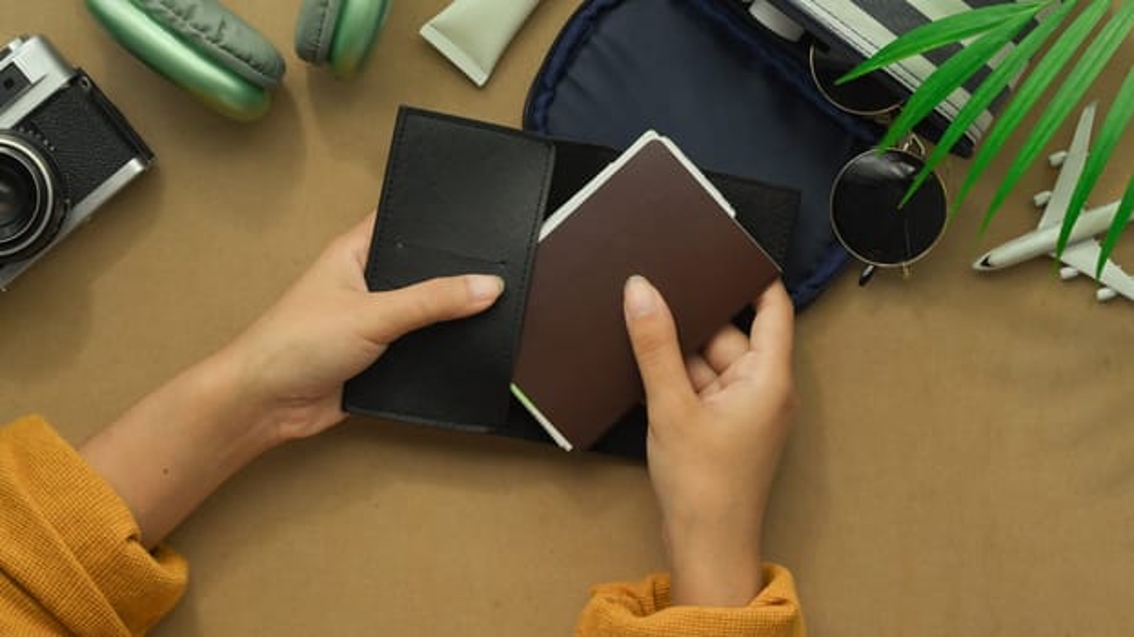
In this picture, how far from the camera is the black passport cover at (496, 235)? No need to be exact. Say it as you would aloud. seven hundred three millimetres
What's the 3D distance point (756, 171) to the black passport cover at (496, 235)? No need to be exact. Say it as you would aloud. one hundred thirty-seven millimetres
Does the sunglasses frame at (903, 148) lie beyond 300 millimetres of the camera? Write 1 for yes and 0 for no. 1
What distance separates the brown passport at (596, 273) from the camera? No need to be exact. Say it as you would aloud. seven hundred four millimetres
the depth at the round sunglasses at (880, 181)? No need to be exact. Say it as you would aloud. seven hundred thirty-six millimetres
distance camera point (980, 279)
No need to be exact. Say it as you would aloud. seven hundred fifty-three millimetres
